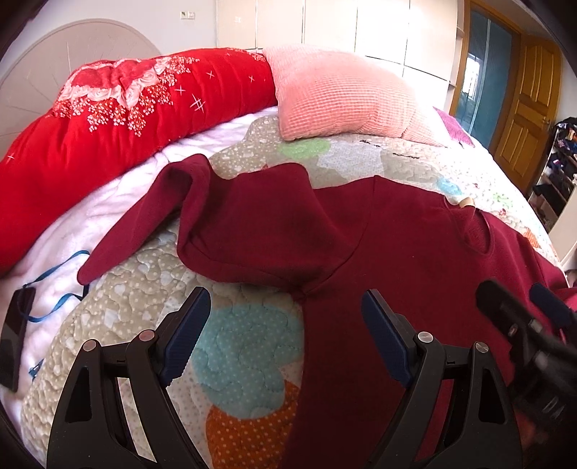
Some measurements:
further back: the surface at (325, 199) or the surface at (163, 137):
the surface at (163, 137)
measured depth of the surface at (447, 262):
17.6 centimetres
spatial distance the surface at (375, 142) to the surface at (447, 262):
28.7 centimetres
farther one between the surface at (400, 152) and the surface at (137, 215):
the surface at (400, 152)
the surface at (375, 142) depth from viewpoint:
37.5 centimetres
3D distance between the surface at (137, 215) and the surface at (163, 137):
24.9 centimetres
